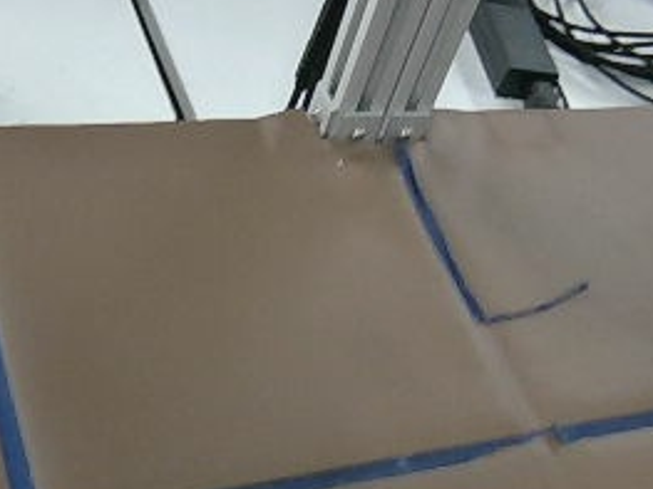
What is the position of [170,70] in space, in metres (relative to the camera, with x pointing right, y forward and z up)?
(-0.106, 0.788, 0.118)

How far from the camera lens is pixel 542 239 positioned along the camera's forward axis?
2.154ft

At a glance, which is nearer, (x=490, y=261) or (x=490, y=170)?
(x=490, y=261)

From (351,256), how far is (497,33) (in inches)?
13.63

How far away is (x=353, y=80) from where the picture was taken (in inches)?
24.64

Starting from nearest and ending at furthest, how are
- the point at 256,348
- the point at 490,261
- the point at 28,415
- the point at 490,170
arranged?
1. the point at 28,415
2. the point at 256,348
3. the point at 490,261
4. the point at 490,170

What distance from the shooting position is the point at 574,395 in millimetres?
581

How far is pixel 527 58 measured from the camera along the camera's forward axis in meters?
0.87

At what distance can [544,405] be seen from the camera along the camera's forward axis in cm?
57.1

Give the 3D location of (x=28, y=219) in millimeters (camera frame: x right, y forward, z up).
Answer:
(-144, 561, 12)

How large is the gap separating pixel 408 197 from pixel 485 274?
63 mm

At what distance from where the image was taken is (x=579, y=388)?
58.6 centimetres

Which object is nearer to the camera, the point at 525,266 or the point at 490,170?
the point at 525,266

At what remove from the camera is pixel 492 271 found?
0.62 metres

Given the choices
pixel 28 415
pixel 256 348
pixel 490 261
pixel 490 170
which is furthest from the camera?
pixel 490 170

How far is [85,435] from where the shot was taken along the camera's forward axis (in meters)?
0.49

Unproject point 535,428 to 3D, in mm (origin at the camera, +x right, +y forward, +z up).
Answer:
(102, 560, -90)

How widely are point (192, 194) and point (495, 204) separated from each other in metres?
0.18

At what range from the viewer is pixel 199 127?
638mm

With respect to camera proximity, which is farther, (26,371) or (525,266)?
(525,266)

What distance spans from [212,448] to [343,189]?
0.19m

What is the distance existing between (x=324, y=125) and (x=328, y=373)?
16.5 cm

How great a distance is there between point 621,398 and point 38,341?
0.29 metres
